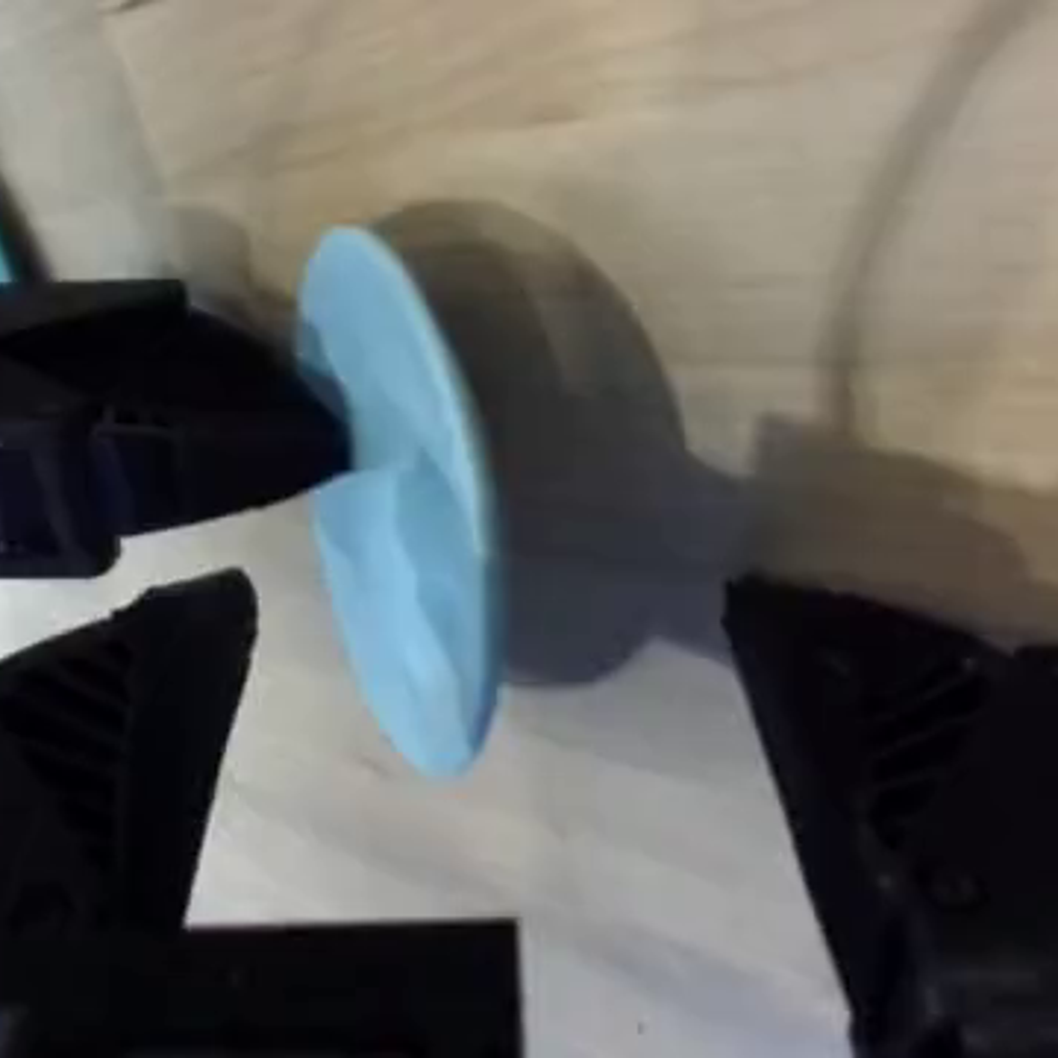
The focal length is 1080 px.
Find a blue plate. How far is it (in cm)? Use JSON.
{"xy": [404, 512], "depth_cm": 23.3}
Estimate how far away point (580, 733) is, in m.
0.250
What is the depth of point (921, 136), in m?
0.158
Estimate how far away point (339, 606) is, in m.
0.278
